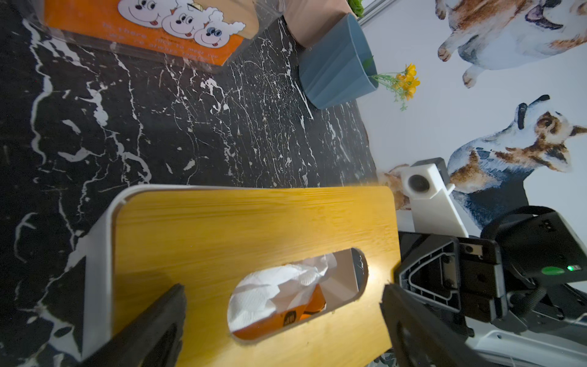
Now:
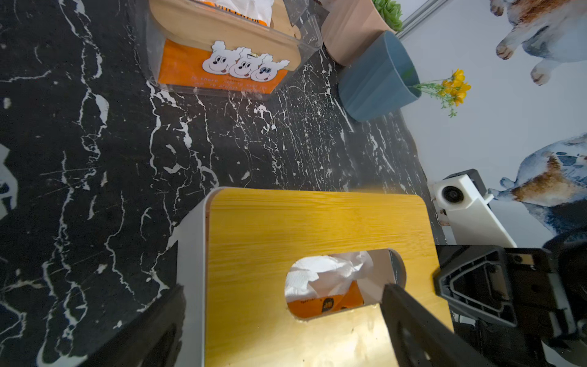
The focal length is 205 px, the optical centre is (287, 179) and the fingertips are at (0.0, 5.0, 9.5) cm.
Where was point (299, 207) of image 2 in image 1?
[250, 210]
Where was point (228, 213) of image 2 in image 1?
[146, 227]
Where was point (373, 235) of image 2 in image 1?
[337, 234]
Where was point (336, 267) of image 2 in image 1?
[299, 274]
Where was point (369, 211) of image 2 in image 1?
[334, 208]
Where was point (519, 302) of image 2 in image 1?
[465, 290]
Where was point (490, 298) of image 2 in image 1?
[441, 287]
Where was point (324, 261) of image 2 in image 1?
[286, 270]
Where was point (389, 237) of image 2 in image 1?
[355, 235]
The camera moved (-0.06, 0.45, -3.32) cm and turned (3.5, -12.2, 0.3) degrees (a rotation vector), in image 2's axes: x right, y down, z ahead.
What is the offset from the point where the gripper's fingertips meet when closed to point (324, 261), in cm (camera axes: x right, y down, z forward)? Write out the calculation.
In image 1: (286, 270)
Lens distortion: small
With the camera's turn undone = (286, 270) rotated by (-3.5, 12.2, -0.3) degrees = (331, 288)
Shift in y = 288 − 261 = 27 px
Pixels from centre = 288 − 179 = 109 px
Depth = (focal length × move down − pixels from centre × move ahead) / shift = (205 × 0.45 − 109 × (-3.32)) / 27 = (92.25 − (-361.88)) / 27 = 454.13 / 27 = 16.8 cm
Right of the camera ≈ 3.1 cm
Down from the camera ≈ 6.3 cm
From the fingertips = (right, down, depth) − fingertips = (3.1, 6.3, 16.8) − (0.0, 5.0, 9.5) = (3.1, 1.3, 7.3) cm
Between the fingers? no
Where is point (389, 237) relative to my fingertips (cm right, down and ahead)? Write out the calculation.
In image 1: (355, 235)
Lens distortion: small
With the camera's turn undone = (355, 235) rotated by (-3.5, 12.2, -0.3) degrees = (410, 255)
Shift in x = 410 − 389 = 21 px
Pixels from centre = 410 − 287 = 123 px
Depth = (focal length × move right − pixels from centre × move ahead) / shift = (205 × (-0.06) − 123 × (-3.32)) / 21 = (-12.3 − (-408.36)) / 21 = 396.06 / 21 = 18.9 cm
Right of the camera ≈ 9.5 cm
Down from the camera ≈ 5.0 cm
From the fingertips = (right, down, depth) − fingertips = (9.5, 5.0, 18.9) − (0.0, 5.0, 9.5) = (9.5, 0.0, 9.4) cm
Between the fingers? no
